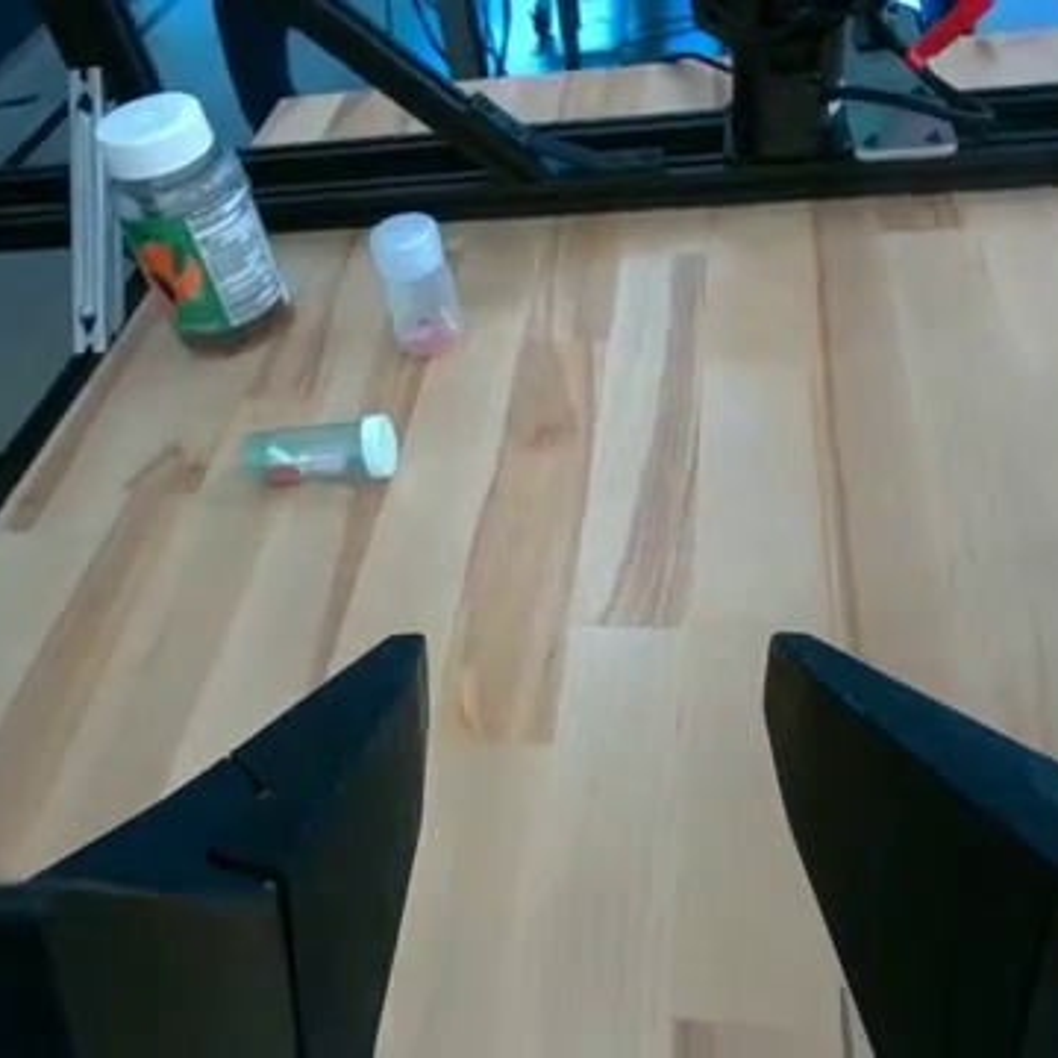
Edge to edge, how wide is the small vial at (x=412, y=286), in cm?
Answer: 3.4cm
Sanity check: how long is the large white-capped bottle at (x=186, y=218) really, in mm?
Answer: 112mm
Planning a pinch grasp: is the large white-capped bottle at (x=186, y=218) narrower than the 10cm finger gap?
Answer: yes
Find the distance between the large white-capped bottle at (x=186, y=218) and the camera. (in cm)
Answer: 43.9cm
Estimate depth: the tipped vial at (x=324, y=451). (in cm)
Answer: 41.0cm
